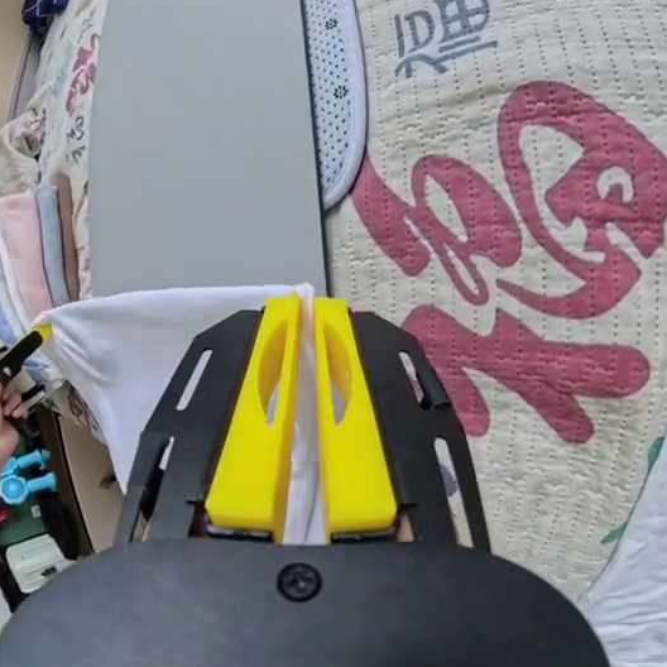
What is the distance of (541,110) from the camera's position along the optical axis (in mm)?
182

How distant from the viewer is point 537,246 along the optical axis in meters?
0.205

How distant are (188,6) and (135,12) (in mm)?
207

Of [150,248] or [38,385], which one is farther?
[38,385]

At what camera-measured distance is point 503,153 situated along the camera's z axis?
204 mm

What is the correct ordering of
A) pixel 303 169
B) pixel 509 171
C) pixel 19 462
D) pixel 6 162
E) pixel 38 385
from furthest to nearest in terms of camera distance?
pixel 19 462, pixel 6 162, pixel 38 385, pixel 303 169, pixel 509 171

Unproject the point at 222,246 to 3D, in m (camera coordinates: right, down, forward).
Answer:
(-0.110, -0.086, 0.334)

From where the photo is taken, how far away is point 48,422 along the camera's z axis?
3.020 ft

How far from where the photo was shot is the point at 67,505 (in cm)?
97.5

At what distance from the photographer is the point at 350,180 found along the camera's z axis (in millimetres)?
262

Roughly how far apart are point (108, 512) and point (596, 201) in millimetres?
1523

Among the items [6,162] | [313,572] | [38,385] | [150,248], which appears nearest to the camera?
[313,572]

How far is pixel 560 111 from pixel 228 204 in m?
0.292

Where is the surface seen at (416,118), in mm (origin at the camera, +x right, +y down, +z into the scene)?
(64, -156, 228)

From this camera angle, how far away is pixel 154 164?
0.378 meters

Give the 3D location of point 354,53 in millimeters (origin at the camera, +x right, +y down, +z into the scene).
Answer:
(22, -228, 235)

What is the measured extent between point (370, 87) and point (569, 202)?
17.4 cm

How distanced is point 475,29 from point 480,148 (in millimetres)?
95

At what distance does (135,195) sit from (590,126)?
500mm

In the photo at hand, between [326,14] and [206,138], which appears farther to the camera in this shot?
[206,138]

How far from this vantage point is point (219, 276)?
34.1 cm

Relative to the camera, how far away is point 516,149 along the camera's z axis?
19.8 cm

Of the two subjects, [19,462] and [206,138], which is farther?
[19,462]
